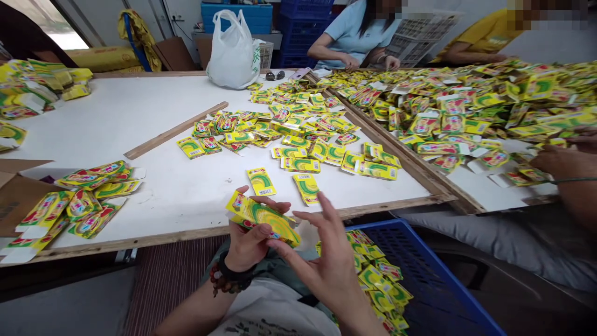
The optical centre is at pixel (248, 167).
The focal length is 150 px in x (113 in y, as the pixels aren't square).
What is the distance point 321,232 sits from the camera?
6.45 inches

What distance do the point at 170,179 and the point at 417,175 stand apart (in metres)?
0.77

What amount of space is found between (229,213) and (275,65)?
114.82 inches

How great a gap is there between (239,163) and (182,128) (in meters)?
0.29

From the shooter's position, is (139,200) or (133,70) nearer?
(139,200)

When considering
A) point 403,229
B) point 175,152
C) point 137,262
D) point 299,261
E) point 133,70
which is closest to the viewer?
point 299,261

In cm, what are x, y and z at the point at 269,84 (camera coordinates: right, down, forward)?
(11.9, -63.5, 84.0)

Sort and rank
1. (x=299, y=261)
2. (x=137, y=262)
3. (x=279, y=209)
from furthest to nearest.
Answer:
1. (x=137, y=262)
2. (x=279, y=209)
3. (x=299, y=261)

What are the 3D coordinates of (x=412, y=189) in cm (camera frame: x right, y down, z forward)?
(49.3, 8.6, 43.8)

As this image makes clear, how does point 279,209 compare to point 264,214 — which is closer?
point 264,214

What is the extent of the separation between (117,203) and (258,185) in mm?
363

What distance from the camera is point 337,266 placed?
0.474ft

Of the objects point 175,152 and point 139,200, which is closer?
point 139,200

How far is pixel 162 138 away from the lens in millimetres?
517

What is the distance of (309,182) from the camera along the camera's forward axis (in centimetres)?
41.2

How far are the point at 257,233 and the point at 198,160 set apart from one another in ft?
1.22

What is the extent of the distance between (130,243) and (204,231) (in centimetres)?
14.9

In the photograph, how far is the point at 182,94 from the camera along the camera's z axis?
0.78m

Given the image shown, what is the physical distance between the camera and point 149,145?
50.1 cm

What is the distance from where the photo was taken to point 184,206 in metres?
0.38

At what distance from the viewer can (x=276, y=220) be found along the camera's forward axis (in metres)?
0.19

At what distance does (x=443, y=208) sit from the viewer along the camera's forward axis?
54.1cm

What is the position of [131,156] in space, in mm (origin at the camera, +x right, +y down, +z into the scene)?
(-380, -47, 472)
